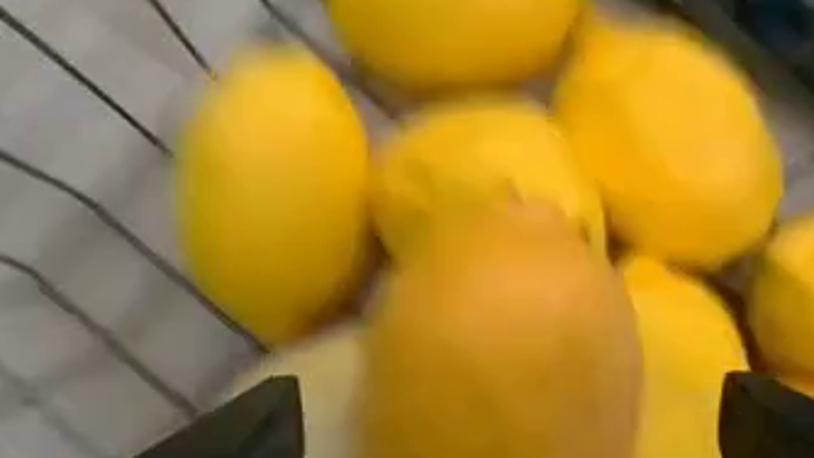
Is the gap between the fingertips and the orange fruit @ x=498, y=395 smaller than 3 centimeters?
yes
